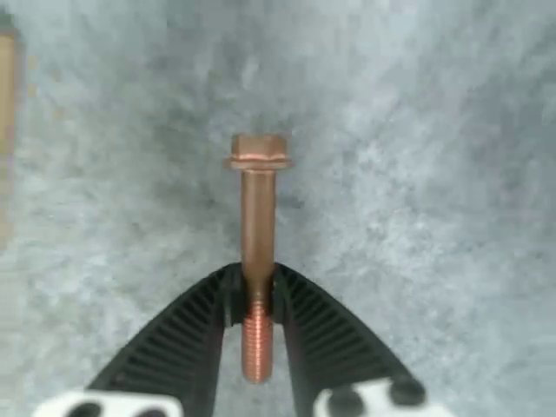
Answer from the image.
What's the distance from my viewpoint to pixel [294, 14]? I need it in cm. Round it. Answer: 13cm
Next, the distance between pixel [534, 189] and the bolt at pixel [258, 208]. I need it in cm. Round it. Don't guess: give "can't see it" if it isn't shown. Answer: 10cm
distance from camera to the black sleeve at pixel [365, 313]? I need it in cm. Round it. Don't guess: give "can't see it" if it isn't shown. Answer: can't see it
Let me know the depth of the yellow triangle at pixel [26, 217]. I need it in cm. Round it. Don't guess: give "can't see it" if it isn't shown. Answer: can't see it
